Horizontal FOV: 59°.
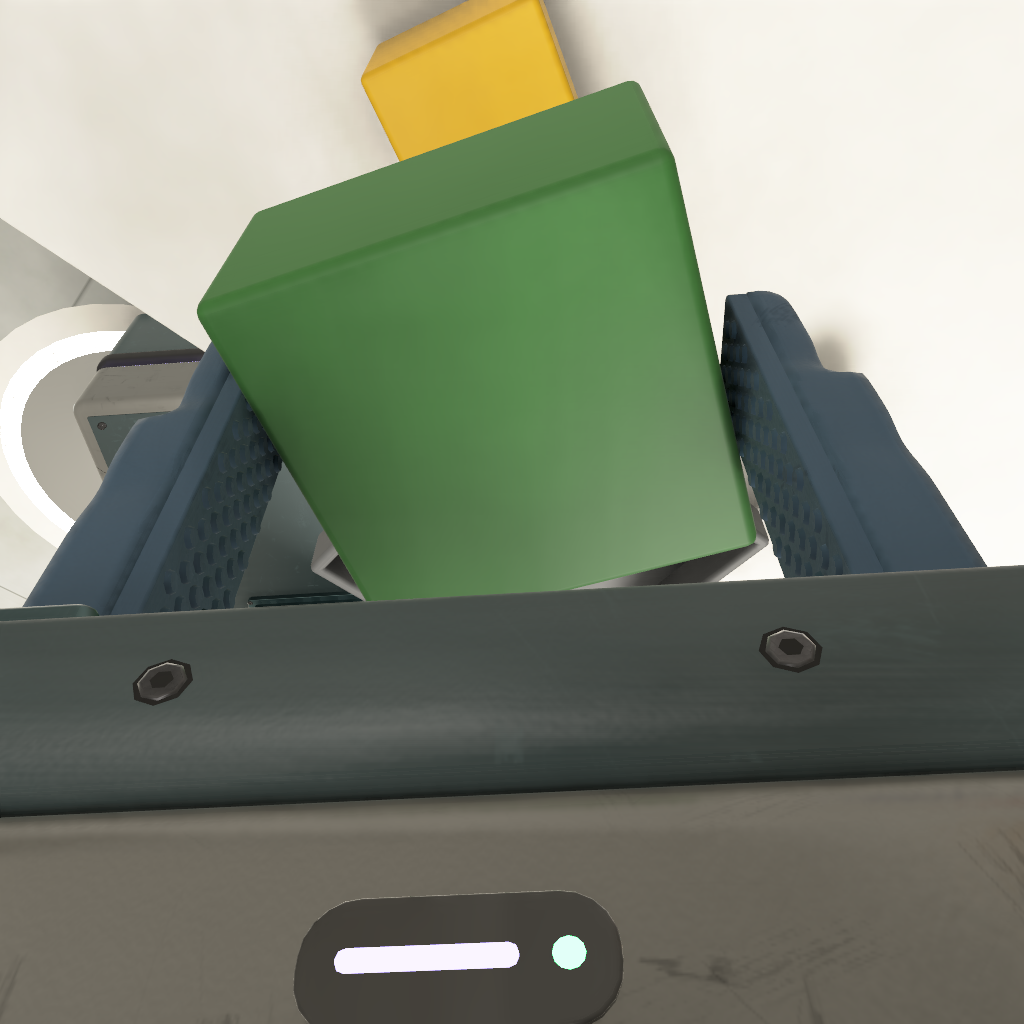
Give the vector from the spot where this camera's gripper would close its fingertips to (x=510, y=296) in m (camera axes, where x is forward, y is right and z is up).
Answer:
(-0.034, 0.002, 0.003)

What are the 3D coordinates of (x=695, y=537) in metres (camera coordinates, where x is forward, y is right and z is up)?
(0.154, 0.031, -0.004)

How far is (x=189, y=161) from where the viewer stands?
0.940 feet

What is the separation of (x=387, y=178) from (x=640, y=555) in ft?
0.247

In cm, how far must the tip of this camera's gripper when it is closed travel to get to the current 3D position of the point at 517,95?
11.2

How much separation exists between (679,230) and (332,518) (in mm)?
72

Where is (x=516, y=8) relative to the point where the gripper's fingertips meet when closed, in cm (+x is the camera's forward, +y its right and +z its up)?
(6.4, 0.3, 9.8)

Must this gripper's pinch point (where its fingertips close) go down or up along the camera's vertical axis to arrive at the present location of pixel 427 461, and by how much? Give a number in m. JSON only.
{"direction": "down", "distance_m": 0.019}

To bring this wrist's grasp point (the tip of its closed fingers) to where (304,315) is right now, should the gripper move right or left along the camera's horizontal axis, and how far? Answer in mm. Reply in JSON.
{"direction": "left", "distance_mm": 28}

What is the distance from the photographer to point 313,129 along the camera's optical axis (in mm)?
281

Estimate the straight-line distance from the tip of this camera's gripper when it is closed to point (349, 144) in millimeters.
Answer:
158

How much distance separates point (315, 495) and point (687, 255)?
69 mm

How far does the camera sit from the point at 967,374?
0.336m

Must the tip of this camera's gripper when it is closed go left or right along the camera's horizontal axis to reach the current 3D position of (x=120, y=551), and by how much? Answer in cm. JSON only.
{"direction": "left", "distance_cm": 4.4}

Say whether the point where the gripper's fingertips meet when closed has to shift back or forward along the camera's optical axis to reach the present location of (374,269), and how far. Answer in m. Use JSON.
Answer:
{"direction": "back", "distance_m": 0.037}

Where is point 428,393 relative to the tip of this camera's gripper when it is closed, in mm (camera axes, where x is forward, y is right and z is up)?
(-25, -11, -9)

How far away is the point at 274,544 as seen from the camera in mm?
1142

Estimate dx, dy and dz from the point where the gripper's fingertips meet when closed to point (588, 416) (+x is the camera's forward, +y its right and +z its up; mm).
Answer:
(-22, 14, -12)

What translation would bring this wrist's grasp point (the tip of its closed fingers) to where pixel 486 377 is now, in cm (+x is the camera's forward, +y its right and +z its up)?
(-2.6, -0.2, -0.7)

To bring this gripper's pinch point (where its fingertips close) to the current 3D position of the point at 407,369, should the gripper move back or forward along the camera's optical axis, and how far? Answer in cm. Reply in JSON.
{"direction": "back", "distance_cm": 2.7}
